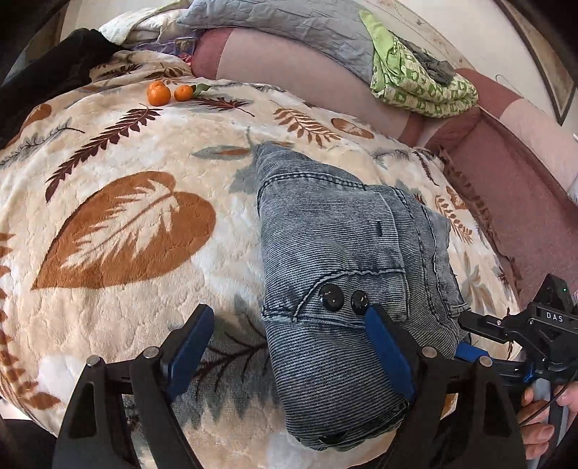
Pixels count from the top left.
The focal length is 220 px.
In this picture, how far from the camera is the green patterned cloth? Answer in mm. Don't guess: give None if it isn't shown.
415mm
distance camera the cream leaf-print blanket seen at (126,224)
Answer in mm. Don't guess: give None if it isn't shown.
132mm
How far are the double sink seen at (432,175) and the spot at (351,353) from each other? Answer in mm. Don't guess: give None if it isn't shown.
None
